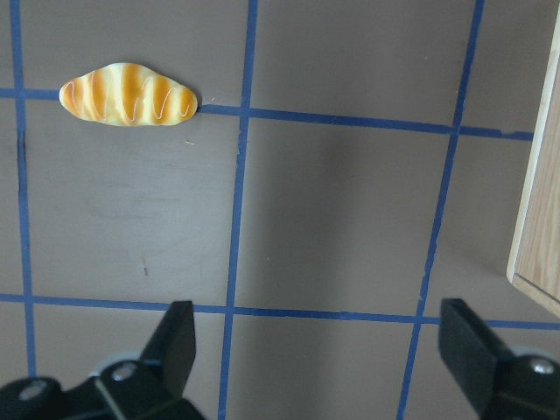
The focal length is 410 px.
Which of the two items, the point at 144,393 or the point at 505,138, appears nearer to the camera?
the point at 144,393

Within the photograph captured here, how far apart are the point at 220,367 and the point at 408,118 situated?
0.377 metres

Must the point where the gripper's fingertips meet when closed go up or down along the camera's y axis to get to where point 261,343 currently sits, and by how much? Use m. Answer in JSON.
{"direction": "down", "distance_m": 0.130}

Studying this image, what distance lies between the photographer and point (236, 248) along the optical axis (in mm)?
480

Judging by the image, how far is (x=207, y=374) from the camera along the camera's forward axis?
20.37 inches

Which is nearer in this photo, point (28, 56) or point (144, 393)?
point (144, 393)

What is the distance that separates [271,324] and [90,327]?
21.9 centimetres

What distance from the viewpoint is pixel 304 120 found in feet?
1.471

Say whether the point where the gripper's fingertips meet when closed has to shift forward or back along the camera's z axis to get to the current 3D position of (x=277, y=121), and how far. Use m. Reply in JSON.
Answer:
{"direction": "forward", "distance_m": 0.288}

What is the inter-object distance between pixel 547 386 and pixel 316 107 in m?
0.385

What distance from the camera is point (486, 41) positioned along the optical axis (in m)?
0.438

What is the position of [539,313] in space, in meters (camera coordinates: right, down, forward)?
(0.322, 0.134, 0.521)

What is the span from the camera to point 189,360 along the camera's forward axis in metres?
0.136

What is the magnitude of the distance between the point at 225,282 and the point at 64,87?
0.270m

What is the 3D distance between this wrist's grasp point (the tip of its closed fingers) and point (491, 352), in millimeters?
66

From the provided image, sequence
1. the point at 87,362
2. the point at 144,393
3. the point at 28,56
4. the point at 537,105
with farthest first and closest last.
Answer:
the point at 87,362 → the point at 537,105 → the point at 28,56 → the point at 144,393

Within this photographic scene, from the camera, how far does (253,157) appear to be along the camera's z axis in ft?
1.493

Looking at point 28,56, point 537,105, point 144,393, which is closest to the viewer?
point 144,393

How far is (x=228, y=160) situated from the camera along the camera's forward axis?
1.492ft

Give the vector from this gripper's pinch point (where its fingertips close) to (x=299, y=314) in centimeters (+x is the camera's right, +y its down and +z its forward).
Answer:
(0.4, 9.2, 34.5)

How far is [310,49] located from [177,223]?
0.791ft

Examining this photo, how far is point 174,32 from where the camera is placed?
1.380 ft

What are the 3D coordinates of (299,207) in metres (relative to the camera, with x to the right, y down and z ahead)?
(0.014, -0.001, 0.472)

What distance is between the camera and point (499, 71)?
0.446 meters

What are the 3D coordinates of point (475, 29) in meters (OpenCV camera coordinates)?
(0.201, -0.191, 0.435)

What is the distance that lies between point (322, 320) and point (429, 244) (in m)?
0.160

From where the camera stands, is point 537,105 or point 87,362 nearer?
point 537,105
